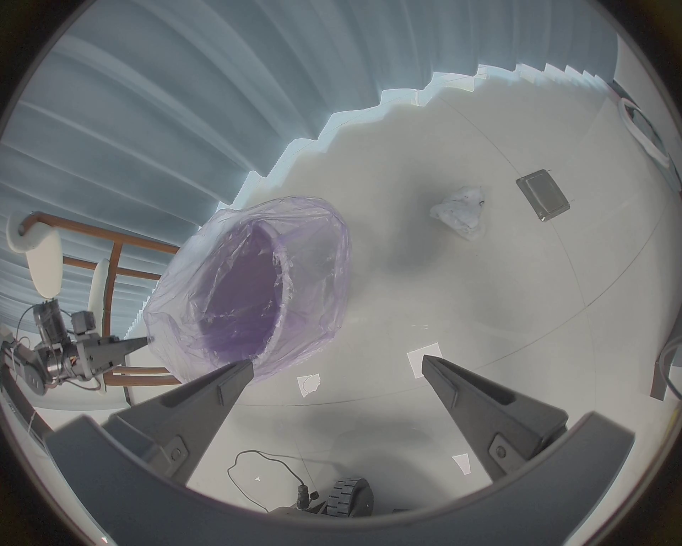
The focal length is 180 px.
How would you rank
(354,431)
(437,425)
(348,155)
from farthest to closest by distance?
1. (348,155)
2. (354,431)
3. (437,425)

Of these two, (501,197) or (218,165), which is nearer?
(501,197)

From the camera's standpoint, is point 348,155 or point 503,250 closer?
point 503,250

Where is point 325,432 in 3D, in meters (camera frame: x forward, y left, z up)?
(0.377, 0.038, -0.406)

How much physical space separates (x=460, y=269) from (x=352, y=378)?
0.332 metres

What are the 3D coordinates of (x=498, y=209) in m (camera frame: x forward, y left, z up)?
(0.315, -0.348, 0.140)

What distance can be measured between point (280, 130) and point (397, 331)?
2.277ft

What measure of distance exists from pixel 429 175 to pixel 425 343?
38.9cm

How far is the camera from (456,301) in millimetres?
328

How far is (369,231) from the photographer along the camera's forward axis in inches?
16.87

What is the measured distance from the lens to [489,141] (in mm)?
333

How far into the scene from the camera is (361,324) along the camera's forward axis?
399 mm

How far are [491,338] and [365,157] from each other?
0.544m

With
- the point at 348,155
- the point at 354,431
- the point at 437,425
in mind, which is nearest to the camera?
the point at 437,425

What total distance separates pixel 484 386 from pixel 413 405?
1.201 feet

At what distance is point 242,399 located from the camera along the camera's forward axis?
0.506 metres

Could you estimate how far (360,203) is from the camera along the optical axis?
1.477ft

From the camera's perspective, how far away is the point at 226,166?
1.773 ft

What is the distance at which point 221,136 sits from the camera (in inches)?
15.30

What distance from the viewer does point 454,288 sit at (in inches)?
13.15

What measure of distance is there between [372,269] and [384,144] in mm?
365

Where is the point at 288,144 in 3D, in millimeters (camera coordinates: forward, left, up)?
(572, 189, 468)

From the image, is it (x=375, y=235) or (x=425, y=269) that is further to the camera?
(x=375, y=235)
